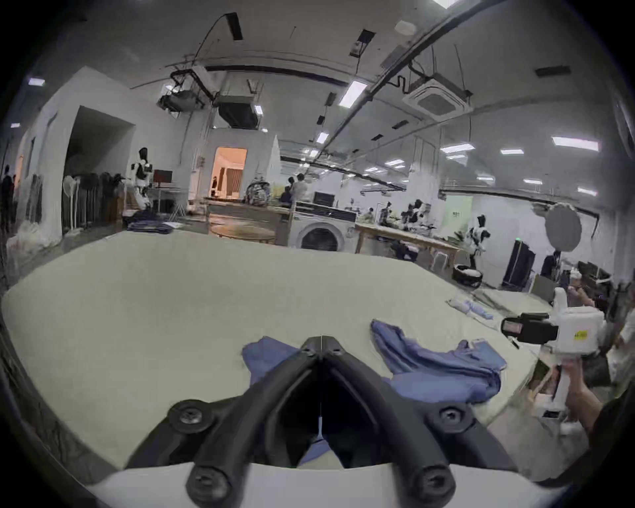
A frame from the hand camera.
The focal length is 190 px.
- Is the point at (378, 259) nearer the camera than the point at (324, 216), or is it the reverse? Answer in a sentence.
- In the depth comparison of the point at (378, 259) and the point at (324, 216), the closer one is the point at (378, 259).
- Work out how far the point at (232, 146) is from the camera's viewpoint. Answer in a sentence.
- In camera coordinates, the point at (232, 146) has a depth of 5.34 metres.
- Between the point at (378, 259) and the point at (324, 216), how far is it? Answer in a sentence.
- The segment joining the point at (324, 216) and the point at (378, 259) has a length of 0.66 metres.
- Which lies at a shorter distance from the camera: the point at (236, 134) or the point at (447, 382)? Answer in a sentence.
- Out of the point at (236, 134) and the point at (447, 382), closest to the camera is the point at (447, 382).
